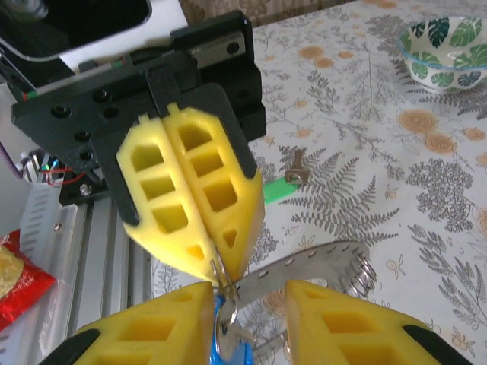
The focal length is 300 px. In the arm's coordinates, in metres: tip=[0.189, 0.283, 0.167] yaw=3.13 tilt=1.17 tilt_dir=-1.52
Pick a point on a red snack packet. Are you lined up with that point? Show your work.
Red snack packet: pixel (24, 283)
Spot straight below the gripper: below the image
Error right in the image ≈ -0.221 m
Error up in the image ≈ 0.075 m
Image right, in the arm's axes = (cos(yaw), sin(yaw)) = (cos(3.13), sin(3.13)) = (-1.000, 0.012)
Image up, in the arm's axes = (-sin(yaw), cos(yaw)) = (-0.012, -1.000)
Move = error right × image right + error up × image up = -0.221 × (-1.000, 0.012) + 0.075 × (-0.012, -1.000) = (0.220, -0.078) m
New position = tip + move = (0.189, 0.283) + (0.220, -0.078) = (0.409, 0.205) m
Distance to move = √(0.220² + (-0.078)²) = 0.233 m
Lined up (within 0.02 m)? 0.233 ≥ 0.02, so no
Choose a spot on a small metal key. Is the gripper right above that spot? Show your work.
Small metal key: pixel (297, 175)
Spot straight below the gripper: below the image
Error right in the image ≈ 0.035 m
Error up in the image ≈ 0.176 m
Image right, in the arm's axes = (cos(yaw), sin(yaw)) = (cos(3.13), sin(3.13)) = (-1.000, 0.012)
Image up, in the arm's axes = (-sin(yaw), cos(yaw)) = (-0.012, -1.000)
Move = error right × image right + error up × image up = 0.035 × (-1.000, 0.012) + 0.176 × (-0.012, -1.000) = (-0.037, -0.176) m
New position = tip + move = (0.189, 0.283) + (-0.037, -0.176) = (0.152, 0.107) m
Distance to move = √((-0.037)² + (-0.176)²) = 0.180 m
Lined up (within 0.02 m)? 0.180 ≥ 0.02, so no
